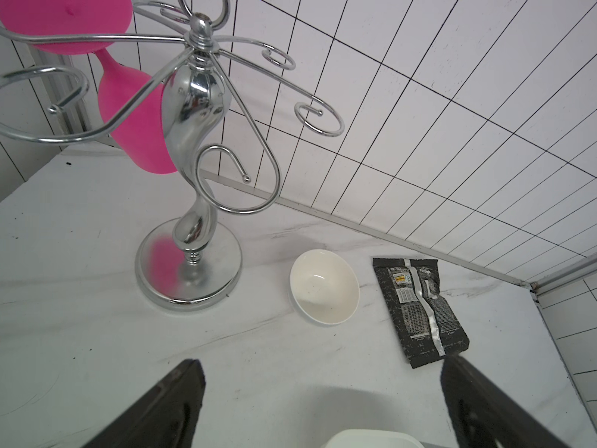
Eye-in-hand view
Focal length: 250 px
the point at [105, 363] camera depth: 30.9 cm
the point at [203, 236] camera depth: 33.9 cm
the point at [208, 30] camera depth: 17.8 cm
